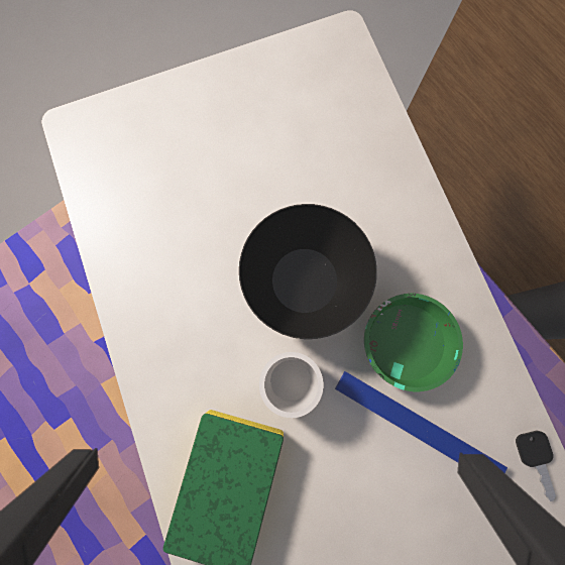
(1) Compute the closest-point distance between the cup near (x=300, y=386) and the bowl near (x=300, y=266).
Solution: 0.010 m
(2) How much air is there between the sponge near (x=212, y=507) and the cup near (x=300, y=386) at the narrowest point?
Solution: 0.016 m
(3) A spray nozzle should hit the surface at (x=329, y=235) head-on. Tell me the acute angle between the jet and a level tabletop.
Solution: 36 deg
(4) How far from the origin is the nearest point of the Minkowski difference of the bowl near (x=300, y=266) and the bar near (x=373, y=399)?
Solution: 0.039 m
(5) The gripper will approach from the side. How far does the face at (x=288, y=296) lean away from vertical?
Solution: 90 deg
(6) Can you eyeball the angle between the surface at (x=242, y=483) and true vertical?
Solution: 90 deg
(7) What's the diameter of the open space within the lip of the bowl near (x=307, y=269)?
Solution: 0.098 m
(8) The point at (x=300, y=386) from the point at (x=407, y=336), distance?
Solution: 0.096 m
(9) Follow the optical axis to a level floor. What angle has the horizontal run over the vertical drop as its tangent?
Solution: 10 deg
